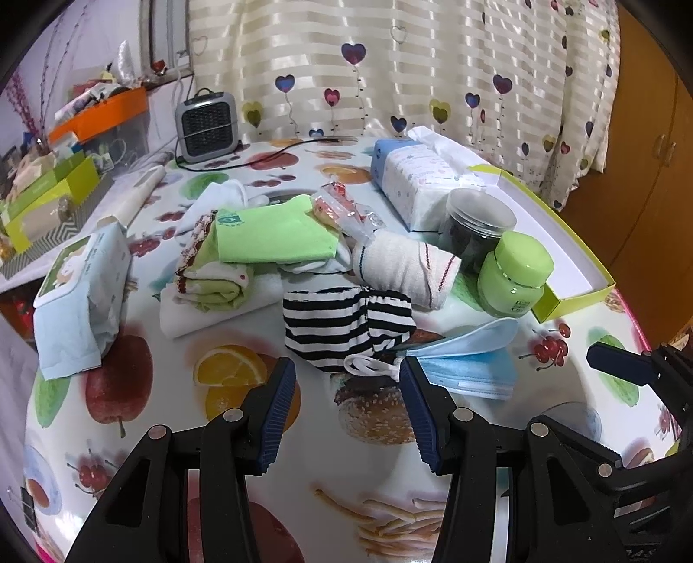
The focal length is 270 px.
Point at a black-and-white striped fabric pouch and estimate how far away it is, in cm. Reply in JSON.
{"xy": [335, 323], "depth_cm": 16.0}
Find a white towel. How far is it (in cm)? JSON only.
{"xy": [179, 319], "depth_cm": 16.9}
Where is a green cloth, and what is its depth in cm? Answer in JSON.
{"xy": [285, 233], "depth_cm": 18.4}
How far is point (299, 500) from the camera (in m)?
0.11
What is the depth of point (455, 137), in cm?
63.9
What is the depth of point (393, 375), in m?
0.15
